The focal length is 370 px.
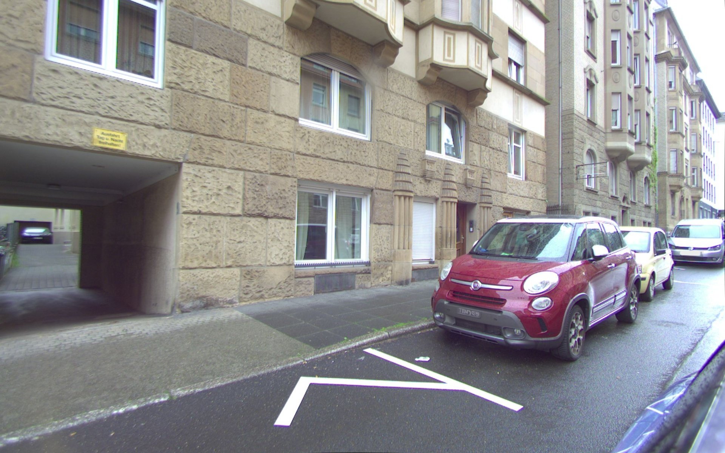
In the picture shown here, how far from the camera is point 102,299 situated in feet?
32.4

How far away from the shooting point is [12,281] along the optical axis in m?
13.1

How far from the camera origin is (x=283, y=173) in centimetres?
698

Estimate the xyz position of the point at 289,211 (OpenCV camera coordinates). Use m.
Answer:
(-1.29, -0.19, 7.08)

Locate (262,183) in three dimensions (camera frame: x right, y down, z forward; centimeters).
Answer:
(-171, -67, 673)

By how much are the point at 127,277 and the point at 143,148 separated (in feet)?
15.8

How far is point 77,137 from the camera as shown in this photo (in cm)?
497

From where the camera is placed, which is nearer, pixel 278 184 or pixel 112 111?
pixel 112 111

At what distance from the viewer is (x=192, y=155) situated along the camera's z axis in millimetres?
5933

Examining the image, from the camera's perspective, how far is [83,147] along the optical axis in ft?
16.6

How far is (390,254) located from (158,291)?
4822mm

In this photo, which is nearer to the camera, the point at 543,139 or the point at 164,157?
the point at 164,157

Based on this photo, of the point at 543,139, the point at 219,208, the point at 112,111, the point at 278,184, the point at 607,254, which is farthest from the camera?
the point at 543,139

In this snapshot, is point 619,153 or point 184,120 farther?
point 619,153

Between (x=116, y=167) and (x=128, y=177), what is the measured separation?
136 centimetres

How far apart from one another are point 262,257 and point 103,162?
2.97 meters

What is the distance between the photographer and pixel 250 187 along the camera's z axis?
6.57 m

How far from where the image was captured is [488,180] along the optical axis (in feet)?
38.0

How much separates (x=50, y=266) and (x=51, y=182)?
40.7 ft

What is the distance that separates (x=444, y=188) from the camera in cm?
1018

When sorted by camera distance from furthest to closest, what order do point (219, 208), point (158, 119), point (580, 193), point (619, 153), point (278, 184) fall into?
1. point (619, 153)
2. point (580, 193)
3. point (278, 184)
4. point (219, 208)
5. point (158, 119)

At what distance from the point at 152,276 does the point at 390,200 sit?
17.0 feet

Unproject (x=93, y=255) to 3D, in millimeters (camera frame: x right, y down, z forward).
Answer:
(-8953, 1094, 12727)
